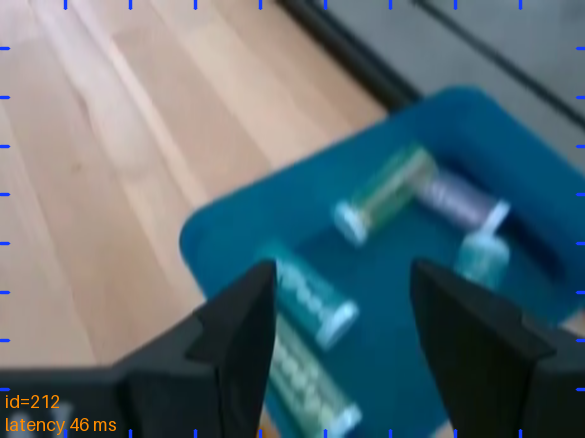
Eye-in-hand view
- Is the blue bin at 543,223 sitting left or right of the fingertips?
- Right
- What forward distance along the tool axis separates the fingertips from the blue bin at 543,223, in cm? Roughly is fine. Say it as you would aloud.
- Twelve centimetres
